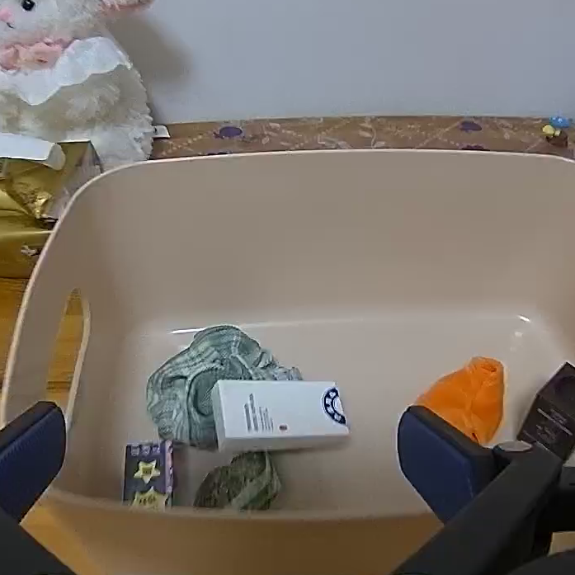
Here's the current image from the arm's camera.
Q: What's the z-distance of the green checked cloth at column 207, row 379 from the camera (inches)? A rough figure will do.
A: 11 inches from the camera.
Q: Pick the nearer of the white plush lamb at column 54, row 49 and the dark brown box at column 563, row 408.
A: That's the dark brown box.
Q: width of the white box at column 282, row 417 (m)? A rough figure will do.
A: Approximately 0.03 metres.
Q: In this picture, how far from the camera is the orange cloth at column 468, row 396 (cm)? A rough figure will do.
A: About 29 centimetres from the camera.
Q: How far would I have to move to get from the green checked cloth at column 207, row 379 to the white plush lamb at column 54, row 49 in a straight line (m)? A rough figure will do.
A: Roughly 0.29 metres in a straight line.
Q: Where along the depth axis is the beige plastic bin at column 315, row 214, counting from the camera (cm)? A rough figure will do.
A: Around 33 centimetres.
